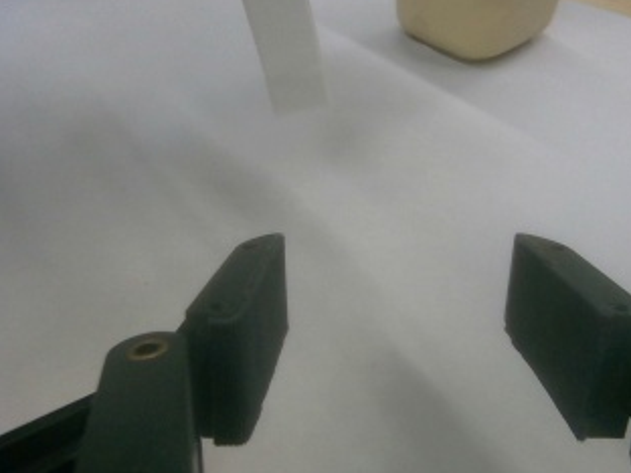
farther target (the surface at (373, 158), the surface at (385, 350)): surface at (373, 158)
camera-nearest of the surface at (512, 39) and the surface at (51, 439): surface at (51, 439)
direct distance the surface at (512, 39)–the surface at (454, 328) (mm): 197
farther target (the surface at (350, 182), the surface at (454, 328)): surface at (350, 182)
spatial distance the surface at (51, 439) to the surface at (350, 182) (mm): 158
